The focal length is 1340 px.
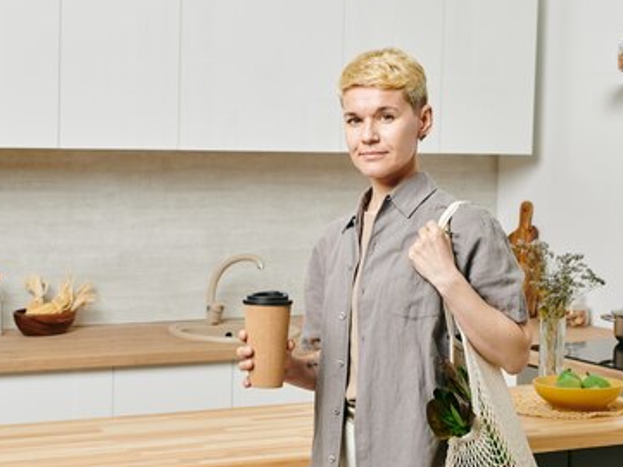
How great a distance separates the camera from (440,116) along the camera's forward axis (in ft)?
16.7

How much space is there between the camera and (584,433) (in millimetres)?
2935

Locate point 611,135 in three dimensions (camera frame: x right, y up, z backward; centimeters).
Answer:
(112, 37, -504)

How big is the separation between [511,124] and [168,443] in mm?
2874

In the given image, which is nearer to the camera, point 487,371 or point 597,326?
point 487,371

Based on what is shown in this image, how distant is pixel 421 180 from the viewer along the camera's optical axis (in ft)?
7.52

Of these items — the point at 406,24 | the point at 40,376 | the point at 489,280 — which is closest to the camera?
the point at 489,280

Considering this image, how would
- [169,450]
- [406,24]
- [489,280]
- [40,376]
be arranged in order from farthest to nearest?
[406,24] → [40,376] → [169,450] → [489,280]

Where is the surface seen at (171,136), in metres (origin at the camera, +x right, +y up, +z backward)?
(-0.48, 0.33, -4.57)

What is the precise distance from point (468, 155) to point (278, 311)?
346cm

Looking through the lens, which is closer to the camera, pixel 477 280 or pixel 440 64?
pixel 477 280

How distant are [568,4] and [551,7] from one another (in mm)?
115

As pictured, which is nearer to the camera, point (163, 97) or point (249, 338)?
point (249, 338)

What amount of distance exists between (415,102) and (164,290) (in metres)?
2.91

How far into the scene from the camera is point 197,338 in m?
4.58

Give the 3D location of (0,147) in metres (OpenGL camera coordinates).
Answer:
(-1.00, 0.28, -4.30)

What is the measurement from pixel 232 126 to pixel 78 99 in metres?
0.57

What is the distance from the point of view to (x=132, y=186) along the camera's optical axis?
4.91 metres

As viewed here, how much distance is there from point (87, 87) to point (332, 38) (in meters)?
0.93

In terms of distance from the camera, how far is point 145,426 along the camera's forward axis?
2831 millimetres

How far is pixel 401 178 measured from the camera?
2298 millimetres

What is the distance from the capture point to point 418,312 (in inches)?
86.8

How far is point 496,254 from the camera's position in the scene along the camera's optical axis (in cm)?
219
